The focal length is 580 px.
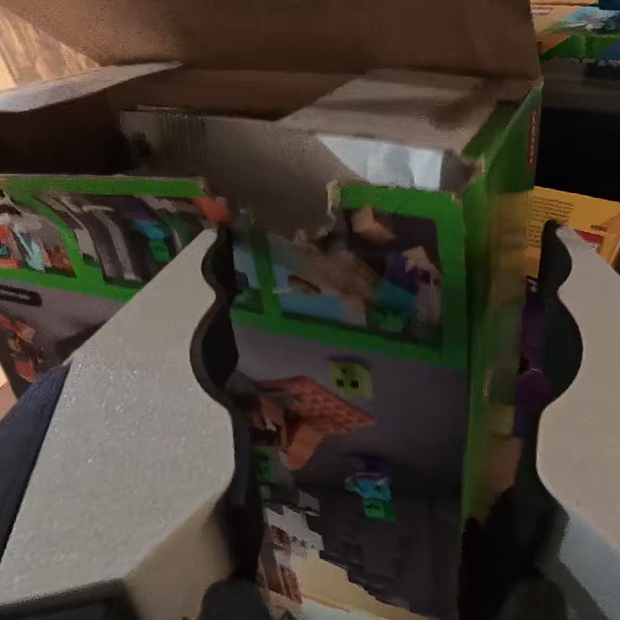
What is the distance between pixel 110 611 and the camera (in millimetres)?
64

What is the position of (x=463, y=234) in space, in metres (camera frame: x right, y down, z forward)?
(0.034, -0.017, 0.121)

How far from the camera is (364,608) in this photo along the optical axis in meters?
0.22

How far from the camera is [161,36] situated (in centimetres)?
17.6

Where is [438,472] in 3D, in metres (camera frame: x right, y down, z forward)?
(0.039, 0.046, 0.165)

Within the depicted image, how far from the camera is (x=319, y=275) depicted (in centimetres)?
14.7

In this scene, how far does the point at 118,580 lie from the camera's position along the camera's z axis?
6.6 centimetres

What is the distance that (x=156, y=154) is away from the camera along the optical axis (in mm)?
168

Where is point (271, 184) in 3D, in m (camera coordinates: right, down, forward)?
(-0.008, -0.031, 0.140)

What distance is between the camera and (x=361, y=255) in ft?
0.45

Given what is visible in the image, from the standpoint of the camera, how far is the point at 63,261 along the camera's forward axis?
189 mm

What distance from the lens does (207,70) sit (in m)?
0.19
